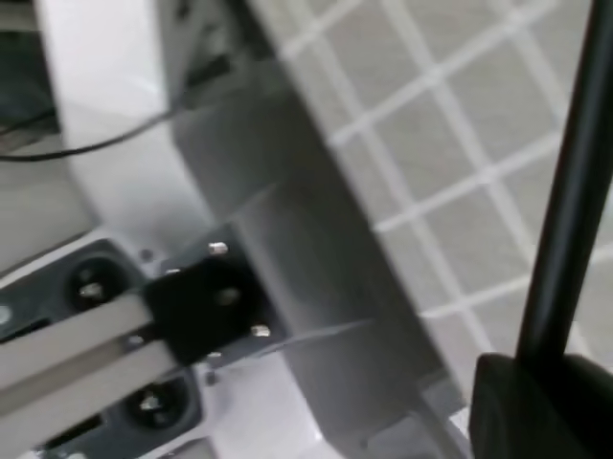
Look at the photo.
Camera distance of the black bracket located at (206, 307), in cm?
Approx. 31.9 cm
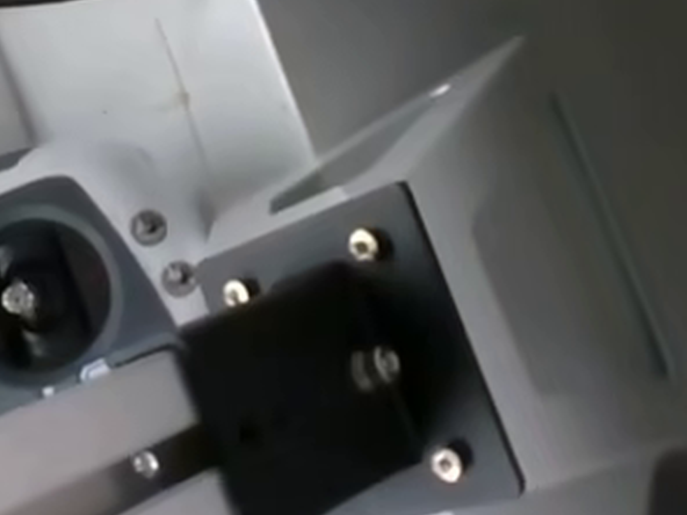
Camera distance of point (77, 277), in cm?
Approx. 43.6 cm
